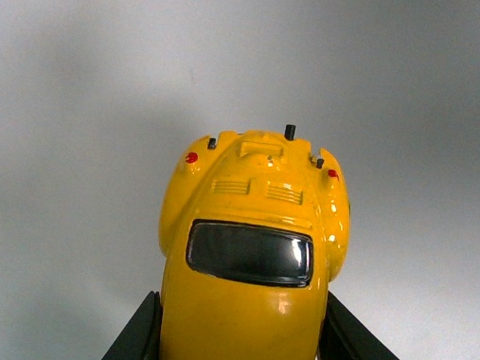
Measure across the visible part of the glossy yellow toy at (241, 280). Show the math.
True size ~ 3.5 cm
Edges: (163, 280), (328, 282)
Size in pixels = sqrt((328 - 163)**2 + (282 - 280)**2) = 165 px
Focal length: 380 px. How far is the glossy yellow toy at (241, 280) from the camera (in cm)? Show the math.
Depth = focal length * true size / size in pixels = 380 * 3.5 / 165 = 8.1 cm
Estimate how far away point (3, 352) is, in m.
0.236
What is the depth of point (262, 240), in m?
0.076
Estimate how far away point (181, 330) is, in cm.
7.8
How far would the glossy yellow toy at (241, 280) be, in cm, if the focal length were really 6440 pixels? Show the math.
Depth = focal length * true size / size in pixels = 6440 * 3.5 / 165 = 136.6 cm
